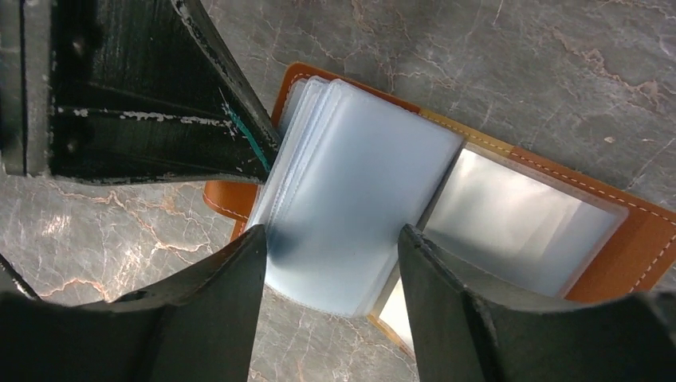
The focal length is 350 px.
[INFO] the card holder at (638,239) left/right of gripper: right
